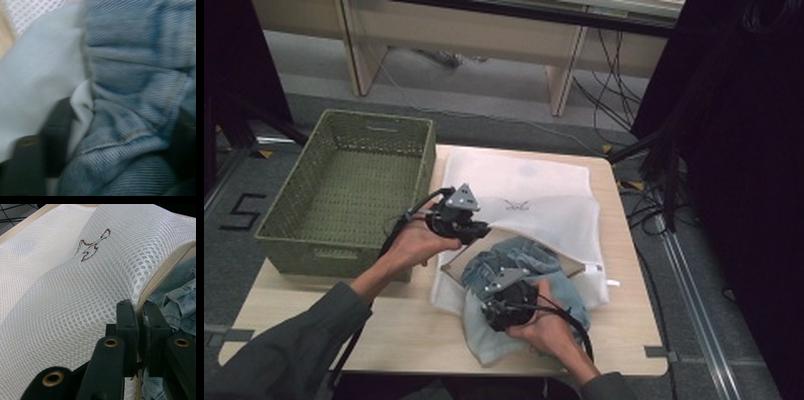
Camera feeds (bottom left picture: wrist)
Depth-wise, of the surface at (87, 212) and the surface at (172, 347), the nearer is the surface at (172, 347).
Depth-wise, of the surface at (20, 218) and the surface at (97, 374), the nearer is the surface at (97, 374).
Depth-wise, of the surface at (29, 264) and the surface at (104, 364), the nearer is the surface at (104, 364).
